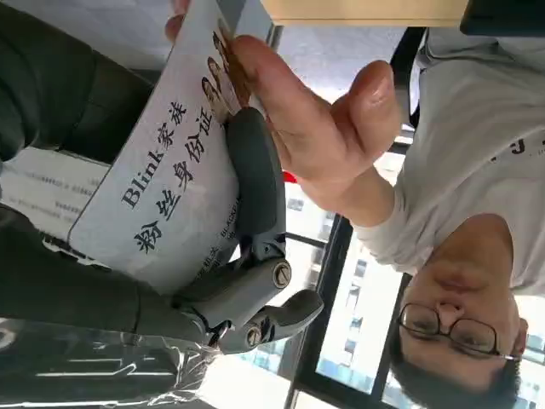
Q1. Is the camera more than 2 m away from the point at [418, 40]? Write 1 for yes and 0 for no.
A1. 0

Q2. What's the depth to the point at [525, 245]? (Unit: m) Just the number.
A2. 0.646

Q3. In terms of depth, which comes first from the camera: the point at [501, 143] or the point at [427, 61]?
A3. point at [501, 143]

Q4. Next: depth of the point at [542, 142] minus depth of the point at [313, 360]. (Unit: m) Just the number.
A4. -2.241

